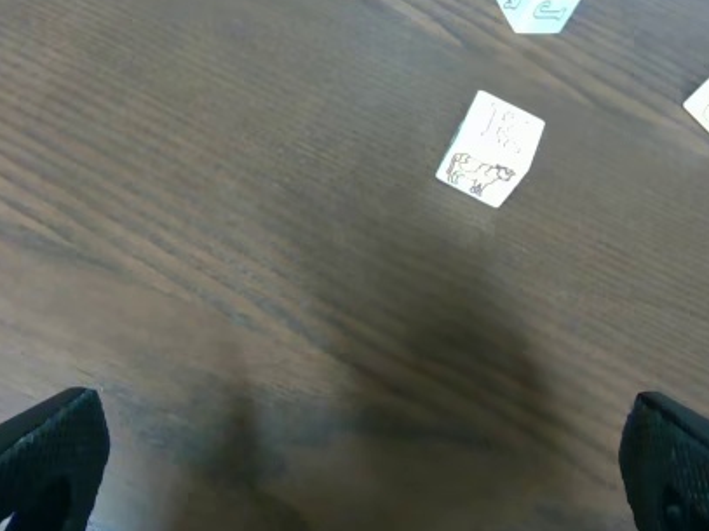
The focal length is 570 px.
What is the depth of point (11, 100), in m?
0.216
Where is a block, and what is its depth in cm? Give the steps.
Location: (488, 159)
Edge pixels: (470, 195), (514, 106)
Apparent size = √((514 − 470)² + (195 − 106)²) = 99 px
Real size ≈ 4.0 cm
Depth = focal length × real size ÷ apparent size = 570 × 4.0 ÷ 99 = 23.0 cm
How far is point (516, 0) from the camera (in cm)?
30.0
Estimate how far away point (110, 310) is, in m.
0.185
